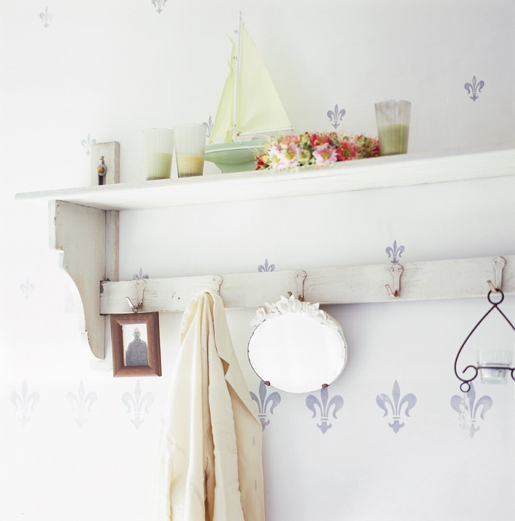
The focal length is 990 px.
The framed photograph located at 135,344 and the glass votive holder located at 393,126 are 0.8 metres apart.
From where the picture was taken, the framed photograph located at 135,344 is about 2.3 metres away.
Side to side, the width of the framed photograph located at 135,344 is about 0.1 metres.
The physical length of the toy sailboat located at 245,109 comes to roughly 0.4 metres.
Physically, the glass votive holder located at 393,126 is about 0.1 metres in length.
